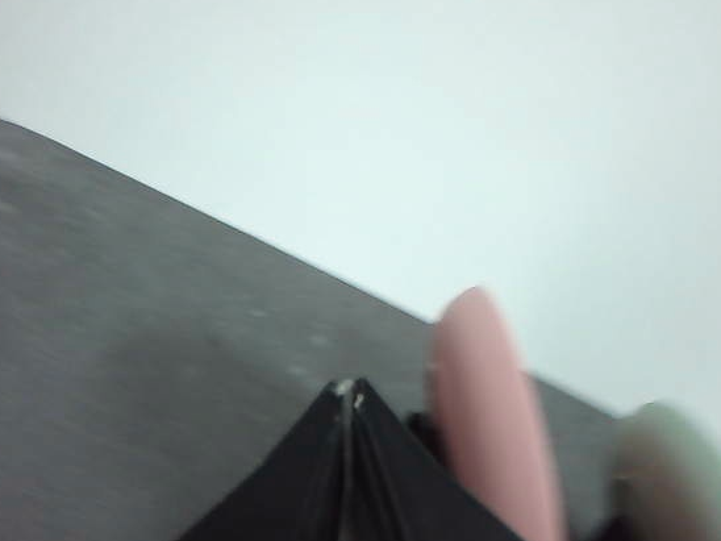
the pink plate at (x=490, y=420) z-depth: 24.7 cm
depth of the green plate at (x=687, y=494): 31.3 cm
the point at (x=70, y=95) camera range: 68.2 cm
